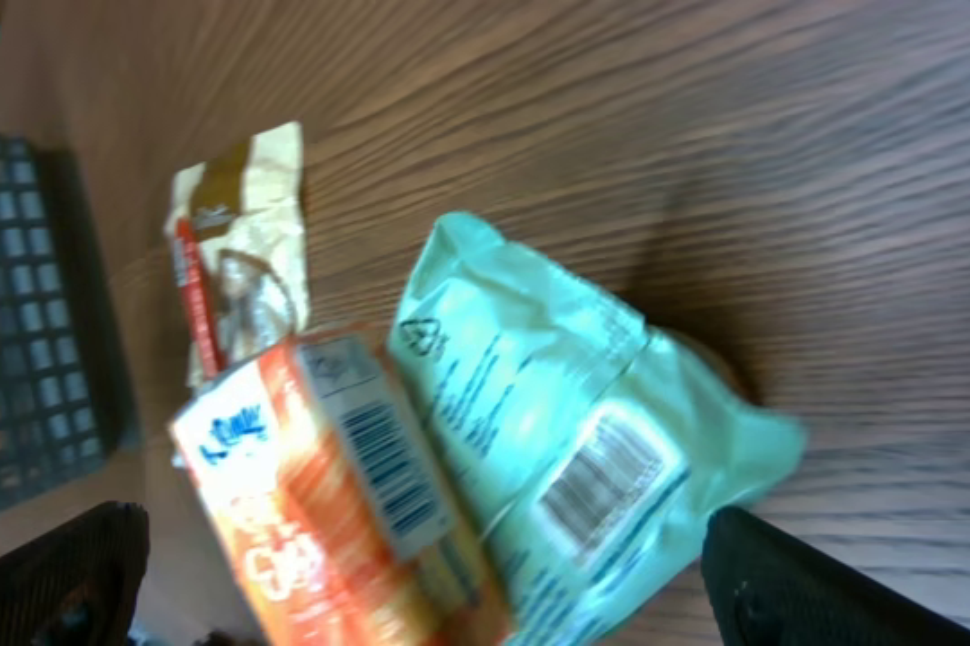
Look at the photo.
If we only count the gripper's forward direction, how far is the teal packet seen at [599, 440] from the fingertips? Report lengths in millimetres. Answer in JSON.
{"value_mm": 13}
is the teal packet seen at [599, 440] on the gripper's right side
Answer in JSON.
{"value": true}
